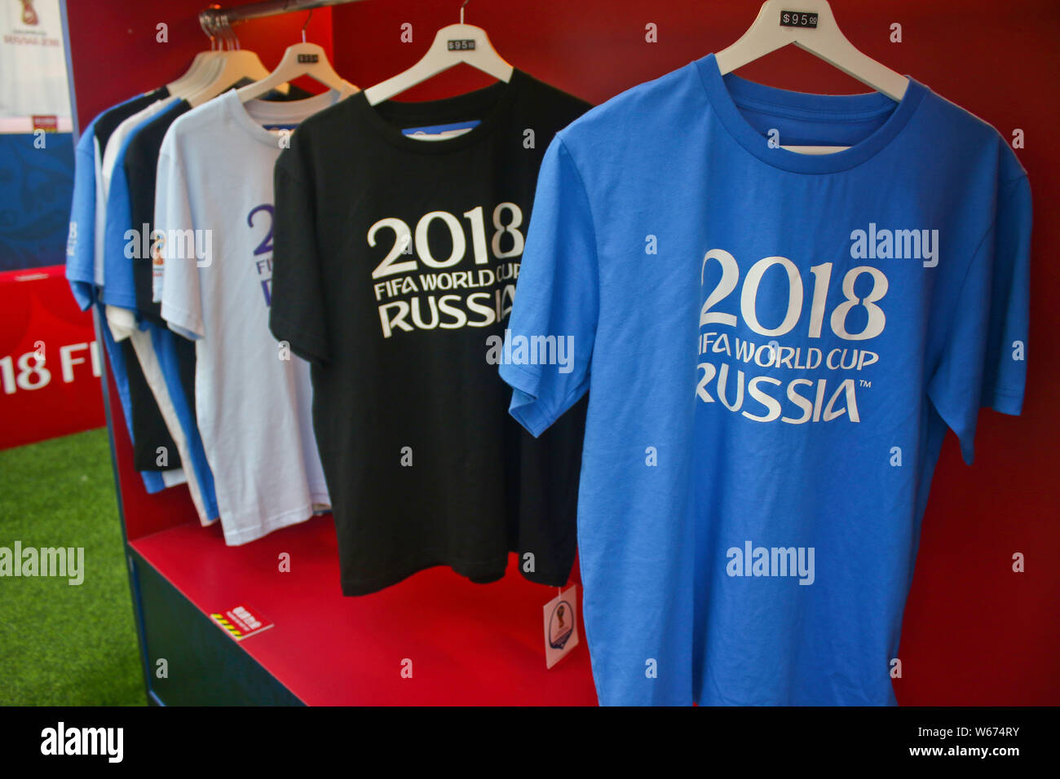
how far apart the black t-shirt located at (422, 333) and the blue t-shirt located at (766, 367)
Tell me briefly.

roughly 0.46 metres

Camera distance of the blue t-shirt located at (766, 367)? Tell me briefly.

1.09 metres, roughly.

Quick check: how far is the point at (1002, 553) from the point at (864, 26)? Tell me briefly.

roughly 0.72 metres

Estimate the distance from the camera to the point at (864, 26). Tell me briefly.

1.25 metres.

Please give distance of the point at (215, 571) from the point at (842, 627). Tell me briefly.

Looks like 1.08 metres.

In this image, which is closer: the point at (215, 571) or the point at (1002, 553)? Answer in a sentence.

Pretty sure it's the point at (1002, 553).

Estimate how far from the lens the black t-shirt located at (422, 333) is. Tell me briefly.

1.31 metres or so.

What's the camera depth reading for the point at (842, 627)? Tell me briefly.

Approximately 1.17 metres.

